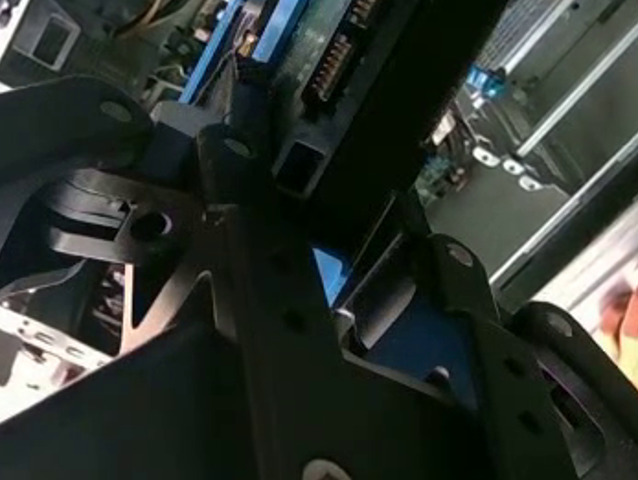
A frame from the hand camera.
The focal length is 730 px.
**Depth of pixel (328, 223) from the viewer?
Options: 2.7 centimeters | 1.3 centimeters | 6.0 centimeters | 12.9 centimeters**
12.9 centimeters

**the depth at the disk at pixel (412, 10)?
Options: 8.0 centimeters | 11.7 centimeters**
11.7 centimeters

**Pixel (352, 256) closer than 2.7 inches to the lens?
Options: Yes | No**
No

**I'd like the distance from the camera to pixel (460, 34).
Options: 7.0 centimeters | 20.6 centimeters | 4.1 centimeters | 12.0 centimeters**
12.0 centimeters

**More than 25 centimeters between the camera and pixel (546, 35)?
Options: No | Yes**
Yes

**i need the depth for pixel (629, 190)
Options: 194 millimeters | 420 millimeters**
420 millimeters

